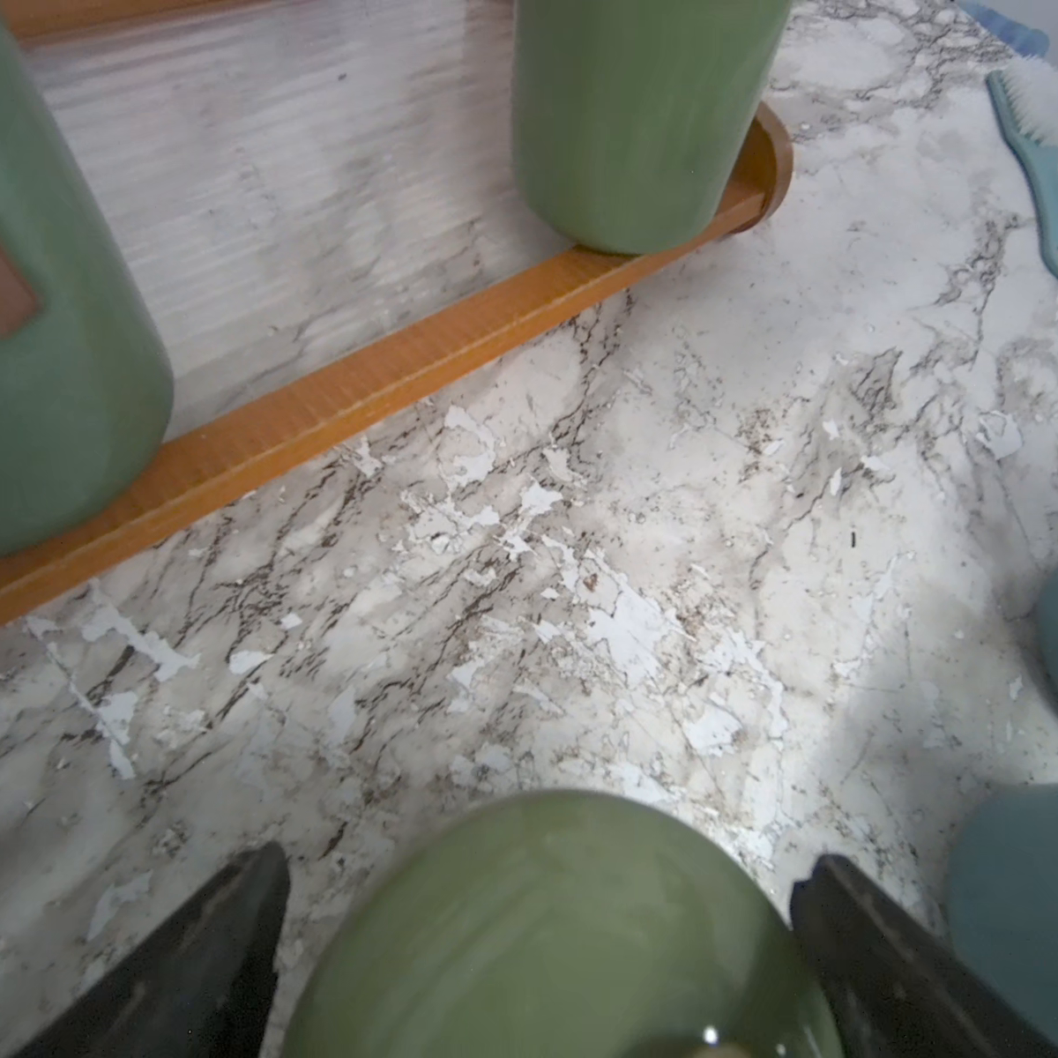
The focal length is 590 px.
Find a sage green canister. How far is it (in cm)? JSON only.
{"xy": [640, 78], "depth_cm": 14.7}
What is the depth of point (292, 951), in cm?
13.3
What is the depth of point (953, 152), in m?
0.331
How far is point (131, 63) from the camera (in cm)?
21.4
